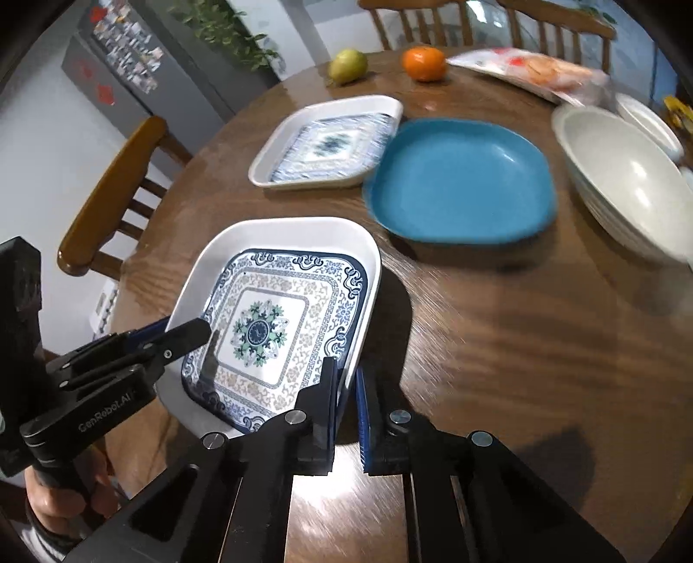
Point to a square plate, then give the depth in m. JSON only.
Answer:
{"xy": [269, 320], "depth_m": 0.152}

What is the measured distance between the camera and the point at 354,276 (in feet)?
0.468

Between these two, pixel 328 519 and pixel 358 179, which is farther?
pixel 358 179

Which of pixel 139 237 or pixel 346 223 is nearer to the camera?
pixel 346 223

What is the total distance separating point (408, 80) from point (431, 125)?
0.187m

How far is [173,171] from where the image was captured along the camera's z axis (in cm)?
124.3

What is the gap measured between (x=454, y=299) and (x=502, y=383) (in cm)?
5.8

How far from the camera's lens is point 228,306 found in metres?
0.170

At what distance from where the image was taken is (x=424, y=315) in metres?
0.153

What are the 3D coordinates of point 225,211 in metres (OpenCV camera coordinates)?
(-0.136, -0.097, 0.276)

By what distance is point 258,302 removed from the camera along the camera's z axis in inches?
6.34

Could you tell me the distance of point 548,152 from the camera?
163 mm

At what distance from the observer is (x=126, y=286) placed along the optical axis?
1.057 ft

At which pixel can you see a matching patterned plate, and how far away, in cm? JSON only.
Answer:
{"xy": [328, 143], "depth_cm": 25.0}

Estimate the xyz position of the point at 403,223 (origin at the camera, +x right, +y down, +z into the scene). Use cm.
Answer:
(4.1, -5.1, 17.9)

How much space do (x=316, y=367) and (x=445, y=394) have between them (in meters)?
0.071

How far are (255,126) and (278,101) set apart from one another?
85mm

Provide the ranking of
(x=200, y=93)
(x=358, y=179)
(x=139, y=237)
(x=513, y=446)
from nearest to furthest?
(x=513, y=446) < (x=358, y=179) < (x=139, y=237) < (x=200, y=93)

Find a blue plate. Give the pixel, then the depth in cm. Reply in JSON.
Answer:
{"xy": [463, 182], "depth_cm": 17.5}

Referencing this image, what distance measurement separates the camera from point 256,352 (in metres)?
0.146
